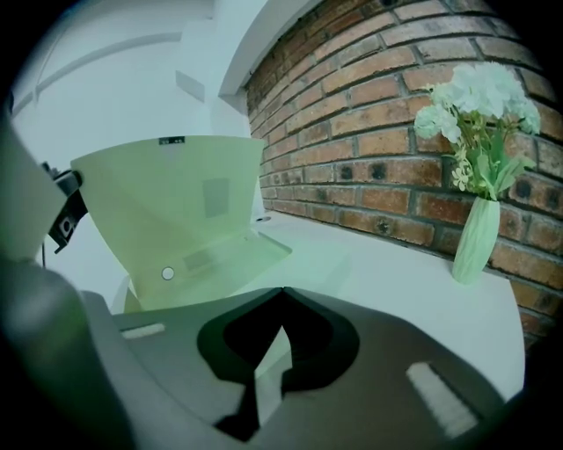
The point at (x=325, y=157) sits 32.3 centimeters from the camera.
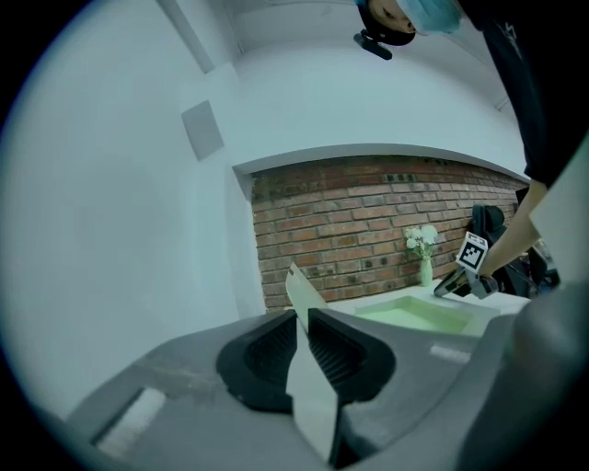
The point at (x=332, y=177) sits 63.3 centimeters from the camera.
